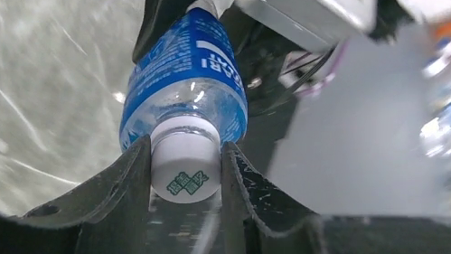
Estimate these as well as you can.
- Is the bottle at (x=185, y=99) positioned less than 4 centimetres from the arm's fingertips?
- yes
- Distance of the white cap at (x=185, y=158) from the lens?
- 13.4 centimetres.
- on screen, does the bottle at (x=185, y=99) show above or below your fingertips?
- Above.
